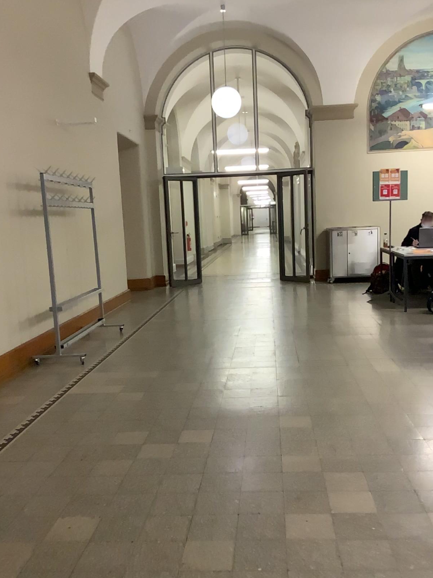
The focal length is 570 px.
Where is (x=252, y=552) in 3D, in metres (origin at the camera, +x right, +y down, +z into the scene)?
(0.14, 1.00, 2.20)

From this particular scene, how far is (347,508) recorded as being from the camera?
248 centimetres

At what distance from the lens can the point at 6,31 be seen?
501 centimetres

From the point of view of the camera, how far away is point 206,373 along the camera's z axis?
4.70m

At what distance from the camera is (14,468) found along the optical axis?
3090 millimetres

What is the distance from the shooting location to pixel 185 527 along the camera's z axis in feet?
7.90

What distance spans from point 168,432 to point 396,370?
6.55ft

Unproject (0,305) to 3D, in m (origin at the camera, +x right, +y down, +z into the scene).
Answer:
(-1.81, 0.14, 4.89)

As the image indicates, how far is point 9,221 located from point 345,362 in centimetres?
311

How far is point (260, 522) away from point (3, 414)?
229cm

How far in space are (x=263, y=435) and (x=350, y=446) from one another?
51cm

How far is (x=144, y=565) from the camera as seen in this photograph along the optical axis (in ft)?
7.10

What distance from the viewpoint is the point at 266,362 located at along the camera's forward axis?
16.1 ft

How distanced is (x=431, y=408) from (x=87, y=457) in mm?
2137

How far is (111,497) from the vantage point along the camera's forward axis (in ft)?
8.86

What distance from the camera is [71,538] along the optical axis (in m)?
2.37

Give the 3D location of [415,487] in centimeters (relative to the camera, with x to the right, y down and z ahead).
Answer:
(92, 92, 264)
